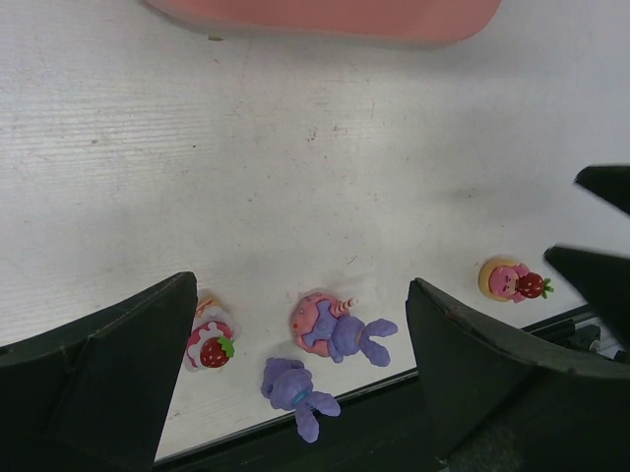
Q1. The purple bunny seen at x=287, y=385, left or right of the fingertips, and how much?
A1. Left by 0.016 m

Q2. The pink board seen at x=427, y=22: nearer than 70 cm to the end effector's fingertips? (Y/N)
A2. Y

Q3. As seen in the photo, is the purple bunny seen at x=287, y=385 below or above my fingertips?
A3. Below

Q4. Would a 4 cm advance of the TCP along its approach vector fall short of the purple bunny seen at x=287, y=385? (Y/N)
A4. N

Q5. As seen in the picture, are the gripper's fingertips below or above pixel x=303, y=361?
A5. Above

